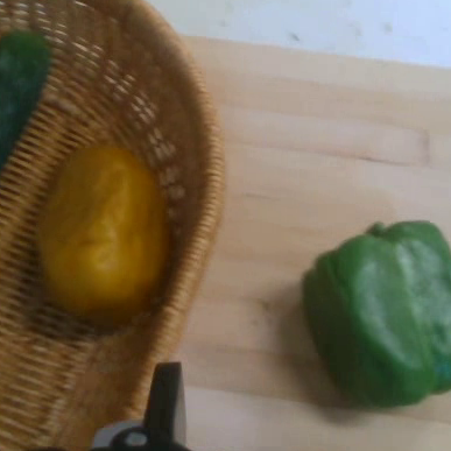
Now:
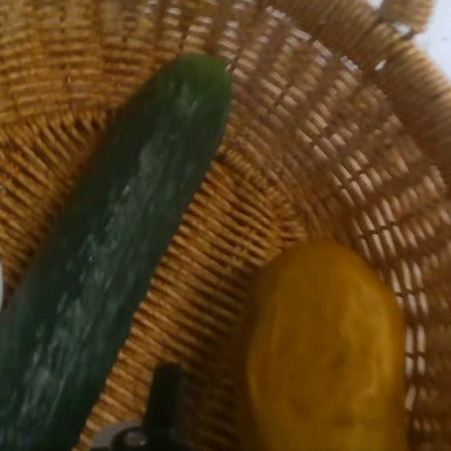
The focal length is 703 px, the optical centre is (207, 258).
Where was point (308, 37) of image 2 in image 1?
[85, 6]
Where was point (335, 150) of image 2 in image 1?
[131, 86]
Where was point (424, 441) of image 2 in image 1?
[170, 263]
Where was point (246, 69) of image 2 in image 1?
[62, 36]
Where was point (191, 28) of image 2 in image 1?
[15, 13]
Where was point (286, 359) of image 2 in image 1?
[57, 213]
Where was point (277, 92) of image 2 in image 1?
[86, 50]
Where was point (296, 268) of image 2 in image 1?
[73, 159]
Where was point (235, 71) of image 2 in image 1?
[55, 39]
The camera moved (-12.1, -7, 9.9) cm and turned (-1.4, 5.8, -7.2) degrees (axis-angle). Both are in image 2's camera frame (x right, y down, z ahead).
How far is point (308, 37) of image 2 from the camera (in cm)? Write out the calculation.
In image 1: (85, 6)
Lens distortion: small
Corrected for the turn = (85, 6) rotated by (1.4, -5.8, 7.2) degrees = (44, -37)
Shift in x = 44 − 308 = -264 px
Pixels from centre = 44 − 207 = -163 px
Depth = (focal length × move right − pixels from centre × move ahead) / shift = (703 × (-12.1) − (-163) × 9.9) / (-264) = (-8506.3 − (-1613.7)) / (-264) = -6892.6 / (-264) = 26.1 cm
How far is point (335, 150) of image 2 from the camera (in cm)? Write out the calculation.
In image 1: (131, 86)
Lens distortion: small
Corrected for the turn = (131, 86) rotated by (1.4, -5.8, 7.2) degrees = (81, 52)
Shift in x = 81 − 335 = -254 px
Pixels from centre = 81 − 207 = -126 px
Depth = (focal length × move right − pixels from centre × move ahead) / shift = (703 × (-12.1) − (-126) × 9.9) / (-254) = (-8506.3 − (-1247.4)) / (-254) = -7258.9 / (-254) = 28.6 cm
